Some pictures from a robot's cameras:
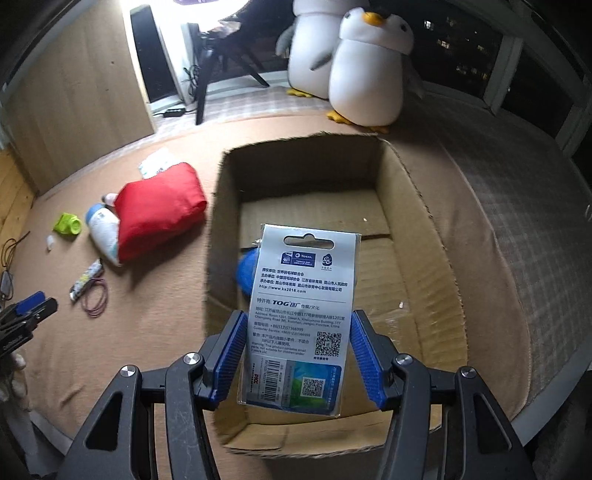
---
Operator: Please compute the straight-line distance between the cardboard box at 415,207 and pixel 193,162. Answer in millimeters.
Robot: 300 mm.
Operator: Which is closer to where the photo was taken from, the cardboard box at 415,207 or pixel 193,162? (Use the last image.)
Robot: The cardboard box at 415,207.
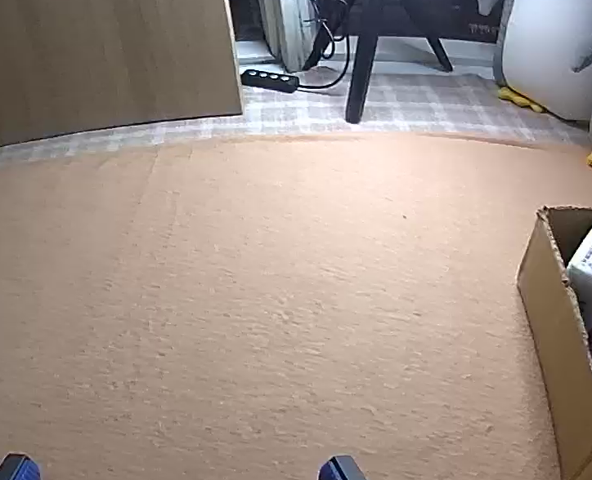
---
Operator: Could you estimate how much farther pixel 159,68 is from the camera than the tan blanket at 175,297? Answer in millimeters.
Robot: 152 mm.
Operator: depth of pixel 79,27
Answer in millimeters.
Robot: 456 mm.
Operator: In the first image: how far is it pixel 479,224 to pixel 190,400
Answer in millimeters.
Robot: 333 mm.
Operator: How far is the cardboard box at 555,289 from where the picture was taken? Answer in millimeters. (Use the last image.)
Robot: 262 mm.
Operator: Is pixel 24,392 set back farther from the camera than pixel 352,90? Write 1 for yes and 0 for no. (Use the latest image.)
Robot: 0
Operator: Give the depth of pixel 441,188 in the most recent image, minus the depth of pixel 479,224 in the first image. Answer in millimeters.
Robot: 180 mm.
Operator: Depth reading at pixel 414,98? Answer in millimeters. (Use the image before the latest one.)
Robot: 389 mm.
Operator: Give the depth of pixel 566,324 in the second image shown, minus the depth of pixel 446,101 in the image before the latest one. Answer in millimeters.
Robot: -157 mm.
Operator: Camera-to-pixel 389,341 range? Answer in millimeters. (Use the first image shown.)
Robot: 89 mm.
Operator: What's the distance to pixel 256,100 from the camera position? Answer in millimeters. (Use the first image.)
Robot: 384 mm.
